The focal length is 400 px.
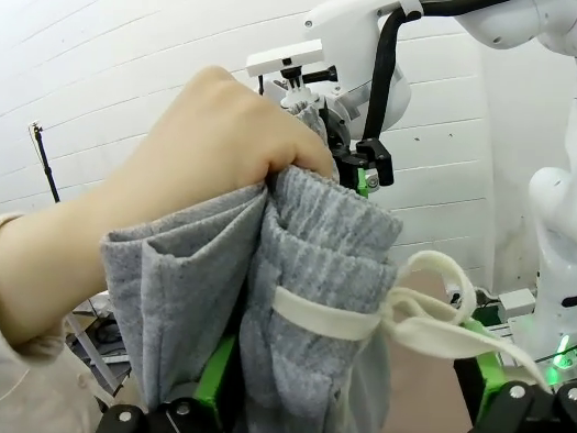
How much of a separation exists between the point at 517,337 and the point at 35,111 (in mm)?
2464

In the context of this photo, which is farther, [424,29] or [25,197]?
[25,197]

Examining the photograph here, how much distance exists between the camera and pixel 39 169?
6.797 feet

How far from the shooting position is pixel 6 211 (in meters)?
2.255

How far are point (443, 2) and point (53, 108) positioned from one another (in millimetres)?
2151

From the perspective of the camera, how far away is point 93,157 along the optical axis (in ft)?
6.508

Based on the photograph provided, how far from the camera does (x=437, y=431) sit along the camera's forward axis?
486 mm

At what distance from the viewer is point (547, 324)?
0.655m

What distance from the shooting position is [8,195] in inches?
86.22

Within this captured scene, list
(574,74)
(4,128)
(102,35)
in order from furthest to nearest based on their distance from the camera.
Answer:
(4,128)
(102,35)
(574,74)

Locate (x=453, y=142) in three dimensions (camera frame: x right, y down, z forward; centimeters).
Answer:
(71.9, -32.3, 161.5)

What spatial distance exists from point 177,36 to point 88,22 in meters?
0.536

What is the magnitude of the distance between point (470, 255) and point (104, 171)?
6.379 feet

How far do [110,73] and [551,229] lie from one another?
77.71 inches

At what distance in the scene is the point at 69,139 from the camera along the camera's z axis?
1965 mm

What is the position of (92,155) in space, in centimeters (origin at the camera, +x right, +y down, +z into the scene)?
(-107.1, -32.7, 197.8)

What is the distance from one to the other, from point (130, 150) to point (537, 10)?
6.277ft

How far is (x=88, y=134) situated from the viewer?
1938 mm

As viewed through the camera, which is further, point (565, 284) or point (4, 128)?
point (4, 128)

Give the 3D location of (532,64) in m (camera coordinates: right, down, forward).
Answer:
(1.046, -0.654, 1.396)

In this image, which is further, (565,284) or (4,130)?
(4,130)

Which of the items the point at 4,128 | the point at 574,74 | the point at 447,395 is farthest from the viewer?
the point at 4,128

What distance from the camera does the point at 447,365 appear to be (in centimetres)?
60.3
